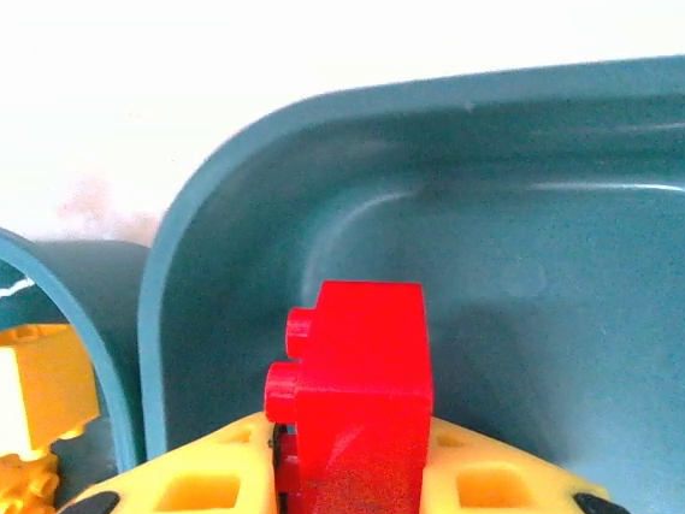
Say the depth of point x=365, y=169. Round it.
About 0.12 m.

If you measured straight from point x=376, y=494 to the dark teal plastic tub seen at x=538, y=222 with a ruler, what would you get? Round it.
About 0.09 m.

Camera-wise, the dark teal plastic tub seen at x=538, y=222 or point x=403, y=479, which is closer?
Point x=403, y=479.

